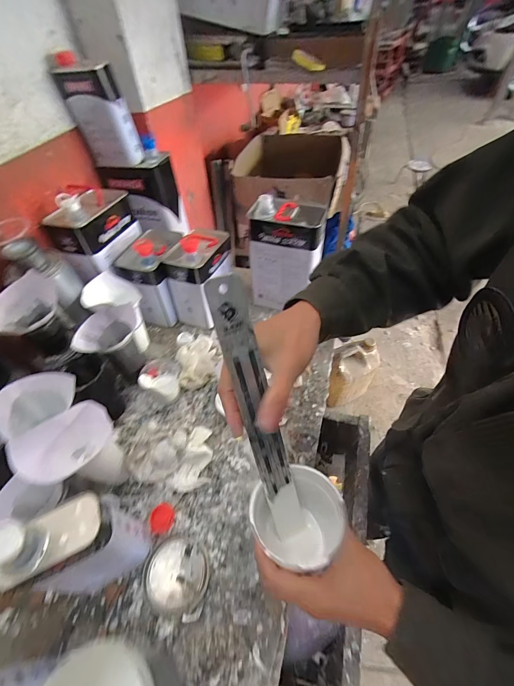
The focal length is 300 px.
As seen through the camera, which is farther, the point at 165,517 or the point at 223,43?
the point at 223,43

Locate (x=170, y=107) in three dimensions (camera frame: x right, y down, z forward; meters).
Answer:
(-0.219, -0.599, 0.772)

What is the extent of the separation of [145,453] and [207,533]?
0.580 feet

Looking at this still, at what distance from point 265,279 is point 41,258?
47.2cm

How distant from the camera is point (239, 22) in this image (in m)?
0.78

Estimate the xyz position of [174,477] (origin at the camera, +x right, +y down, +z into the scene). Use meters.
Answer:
(-0.143, 0.234, 0.530)

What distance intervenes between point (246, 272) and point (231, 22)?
63.2 cm

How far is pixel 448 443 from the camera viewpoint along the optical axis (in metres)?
0.28

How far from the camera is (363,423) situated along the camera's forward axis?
27.05 inches

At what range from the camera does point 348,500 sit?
63.8 cm

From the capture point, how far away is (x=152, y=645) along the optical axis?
0.41 m

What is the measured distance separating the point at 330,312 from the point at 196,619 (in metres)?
0.46

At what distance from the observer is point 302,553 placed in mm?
311

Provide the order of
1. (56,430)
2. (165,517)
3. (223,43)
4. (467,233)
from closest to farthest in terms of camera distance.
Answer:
(467,233) → (56,430) → (165,517) → (223,43)

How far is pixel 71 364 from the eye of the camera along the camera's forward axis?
23.36 inches

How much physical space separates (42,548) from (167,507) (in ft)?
0.64

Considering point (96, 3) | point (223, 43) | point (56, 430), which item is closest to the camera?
point (56, 430)

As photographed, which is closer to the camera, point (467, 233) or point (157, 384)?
point (467, 233)

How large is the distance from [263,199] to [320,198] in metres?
0.43

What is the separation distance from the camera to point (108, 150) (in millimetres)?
710

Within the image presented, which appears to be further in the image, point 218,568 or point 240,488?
point 240,488

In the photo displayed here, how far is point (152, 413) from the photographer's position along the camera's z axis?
0.65 m

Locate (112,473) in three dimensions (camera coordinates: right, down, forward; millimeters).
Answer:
(-248, 223, 521)
